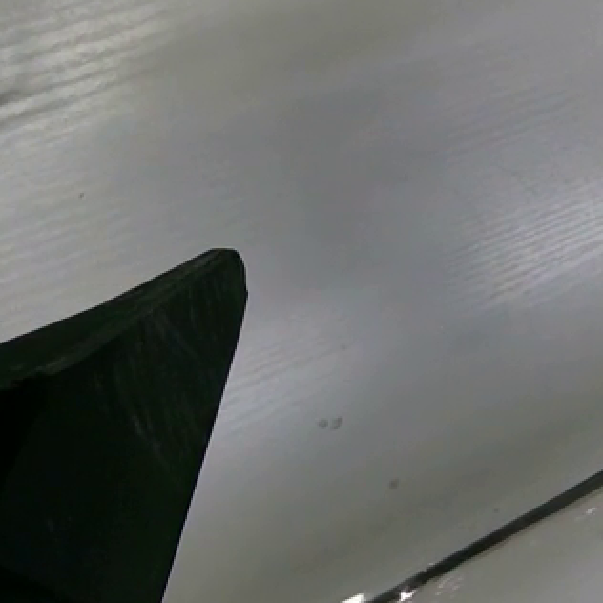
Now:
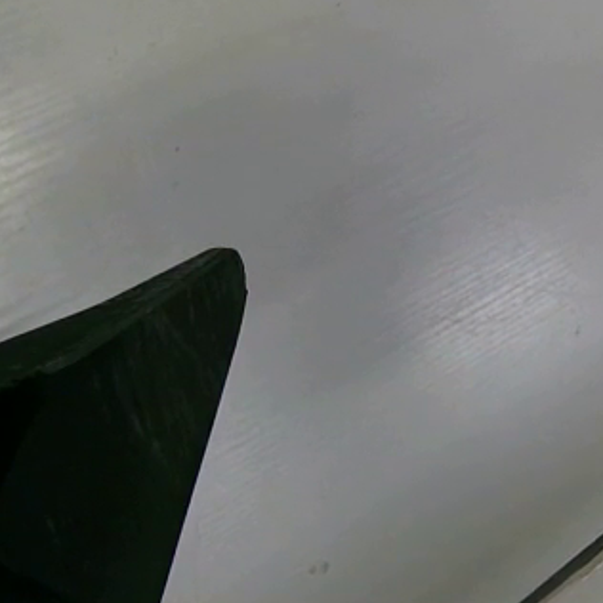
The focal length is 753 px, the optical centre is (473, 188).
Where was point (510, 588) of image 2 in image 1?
[540, 483]
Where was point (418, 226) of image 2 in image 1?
[483, 56]
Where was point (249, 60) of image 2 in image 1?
out of view
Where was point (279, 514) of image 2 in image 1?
[292, 356]
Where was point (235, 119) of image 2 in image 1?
out of view
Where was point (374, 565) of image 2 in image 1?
[393, 431]
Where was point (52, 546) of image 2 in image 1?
on the gripper
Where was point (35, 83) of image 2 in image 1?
out of view
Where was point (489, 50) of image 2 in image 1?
out of view
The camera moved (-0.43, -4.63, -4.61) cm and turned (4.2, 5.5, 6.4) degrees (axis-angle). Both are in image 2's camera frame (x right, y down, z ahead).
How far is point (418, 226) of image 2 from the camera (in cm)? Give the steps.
Match in image 1: (483, 56)
Lens distortion: small
Corrected for the turn = (483, 56) rotated by (-4.2, -5.5, -6.4) degrees = (399, 116)
Shift in y = 116 − 226 = -110 px
Pixels from centre = 116 − 188 = -72 px
Depth = (focal length × move down − pixels from centre × move ahead) ÷ shift = (753 × (-4.63) − (-72) × (-4.61)) ÷ (-110) = (-3486.39 − 331.92) ÷ (-110) = -3818.31 ÷ (-110) = 34.7 cm
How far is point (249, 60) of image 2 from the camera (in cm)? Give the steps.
Match in image 1: out of view, so can't triangulate
Depth by eye ≈ 30.7 cm
